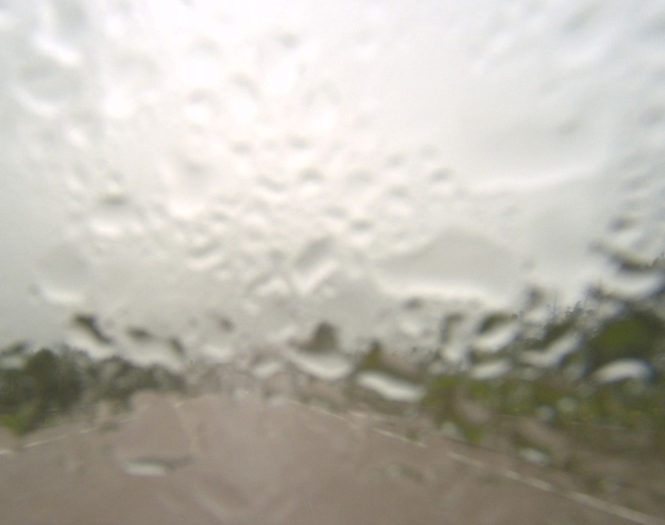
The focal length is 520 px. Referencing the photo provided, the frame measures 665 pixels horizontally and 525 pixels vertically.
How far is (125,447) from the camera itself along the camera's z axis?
45.0 feet

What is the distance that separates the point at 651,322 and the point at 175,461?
78362mm

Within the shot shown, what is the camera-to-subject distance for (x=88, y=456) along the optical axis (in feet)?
38.6

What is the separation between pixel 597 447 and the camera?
850 cm

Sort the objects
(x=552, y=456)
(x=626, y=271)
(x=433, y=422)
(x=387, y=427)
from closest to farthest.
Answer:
1. (x=552, y=456)
2. (x=433, y=422)
3. (x=387, y=427)
4. (x=626, y=271)

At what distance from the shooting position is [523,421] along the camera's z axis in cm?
1125

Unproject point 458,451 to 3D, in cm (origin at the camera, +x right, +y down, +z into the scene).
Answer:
(294, 453, 1244)

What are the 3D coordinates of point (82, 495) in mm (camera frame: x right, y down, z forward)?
(-4025, 3647, 7226)

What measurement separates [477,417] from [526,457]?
2.87 meters

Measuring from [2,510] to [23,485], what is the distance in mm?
2051

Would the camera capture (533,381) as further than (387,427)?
No

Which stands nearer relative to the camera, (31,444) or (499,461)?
(499,461)

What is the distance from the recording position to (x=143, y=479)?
869 cm

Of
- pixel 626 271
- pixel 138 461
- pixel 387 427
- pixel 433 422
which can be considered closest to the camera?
pixel 138 461

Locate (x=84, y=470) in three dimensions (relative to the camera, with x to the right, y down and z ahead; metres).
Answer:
(-5.17, 4.22, 9.52)

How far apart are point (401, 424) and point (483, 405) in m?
5.04

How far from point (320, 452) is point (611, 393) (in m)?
6.24

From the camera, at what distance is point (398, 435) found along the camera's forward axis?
54.1 ft

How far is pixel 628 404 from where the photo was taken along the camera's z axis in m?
10.6

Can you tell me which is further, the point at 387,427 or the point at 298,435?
the point at 387,427

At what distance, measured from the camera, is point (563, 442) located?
9.28m

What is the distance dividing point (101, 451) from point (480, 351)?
13034mm

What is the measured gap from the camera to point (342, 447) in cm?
1341
